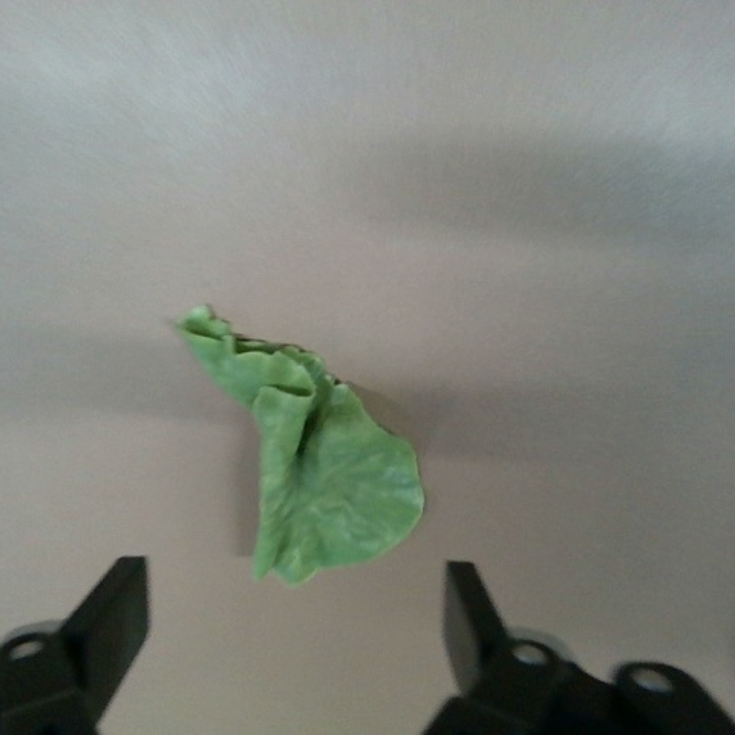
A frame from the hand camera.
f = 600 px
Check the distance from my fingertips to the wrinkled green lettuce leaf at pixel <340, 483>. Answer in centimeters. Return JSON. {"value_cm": 11.6}
